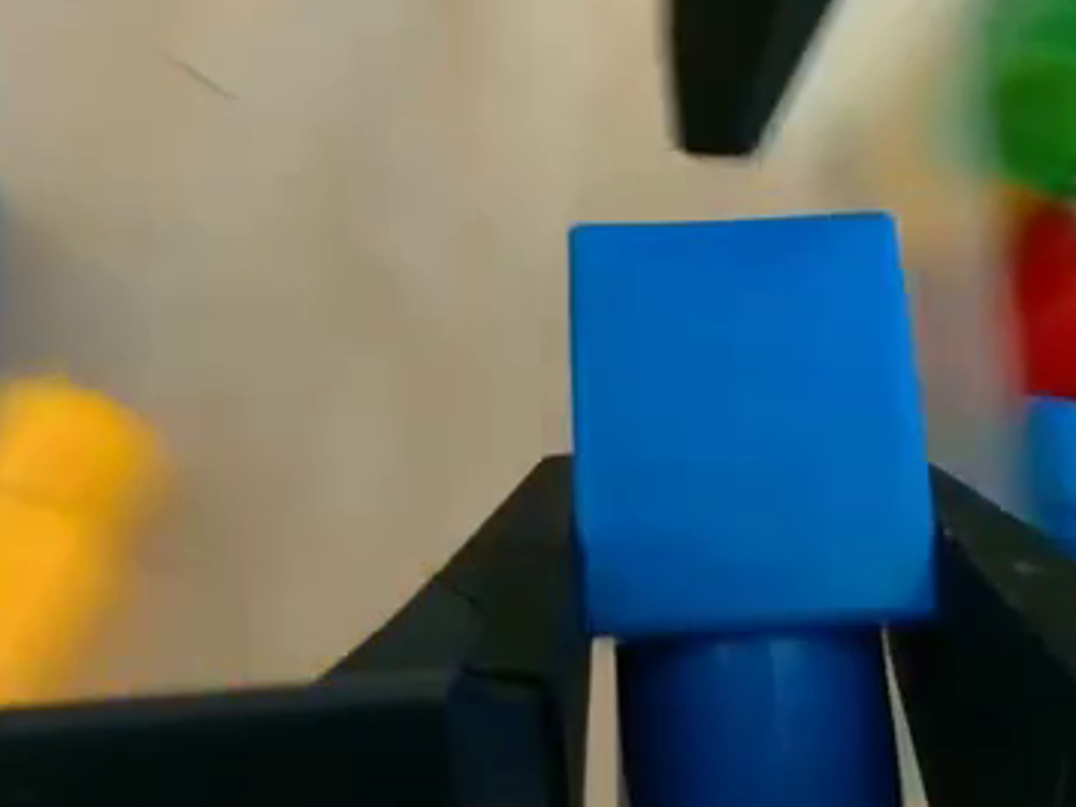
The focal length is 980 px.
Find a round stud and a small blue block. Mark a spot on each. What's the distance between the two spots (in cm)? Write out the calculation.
Round stud: at (763, 723), depth ≈ 8.0 cm
Small blue block: at (751, 403), depth ≈ 8.5 cm
Difference in the image plane ≈ 2.6 cm
Depth difference = 8.5 - 8.0 = 0.5 cm
Total distance = √(difference in the image plane² + depth difference²) = √(2.6² + 0.5²) = 2.6 cm
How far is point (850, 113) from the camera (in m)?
0.26
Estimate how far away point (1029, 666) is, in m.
0.07
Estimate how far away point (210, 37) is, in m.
0.21
